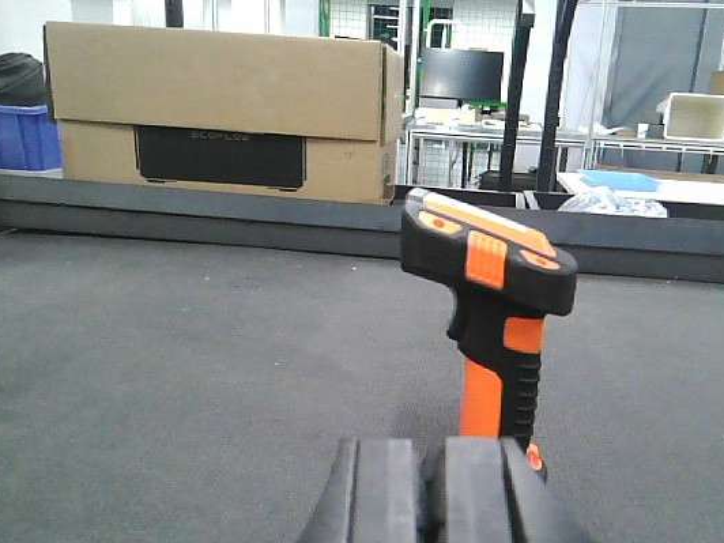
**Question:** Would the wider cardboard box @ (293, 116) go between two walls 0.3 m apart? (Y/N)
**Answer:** Y.

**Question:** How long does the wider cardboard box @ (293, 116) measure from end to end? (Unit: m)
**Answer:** Around 0.497 m.

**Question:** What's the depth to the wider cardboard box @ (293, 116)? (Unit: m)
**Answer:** Around 0.958 m.

